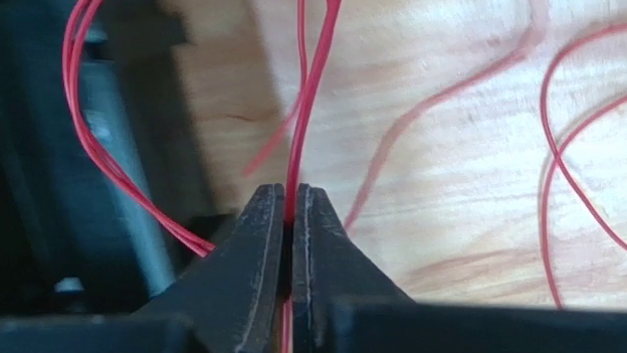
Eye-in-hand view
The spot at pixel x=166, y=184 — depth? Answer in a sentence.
I'd say 23.8 cm.
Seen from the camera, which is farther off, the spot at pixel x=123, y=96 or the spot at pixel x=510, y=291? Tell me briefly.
the spot at pixel x=510, y=291
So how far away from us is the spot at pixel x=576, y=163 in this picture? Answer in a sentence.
Its depth is about 27.1 cm.
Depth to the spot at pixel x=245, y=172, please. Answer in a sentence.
It's roughly 29.7 cm from the lens.
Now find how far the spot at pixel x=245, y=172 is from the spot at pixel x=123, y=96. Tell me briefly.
9.5 cm
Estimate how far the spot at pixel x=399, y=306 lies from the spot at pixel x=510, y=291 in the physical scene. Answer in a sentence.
I get 27.6 cm.
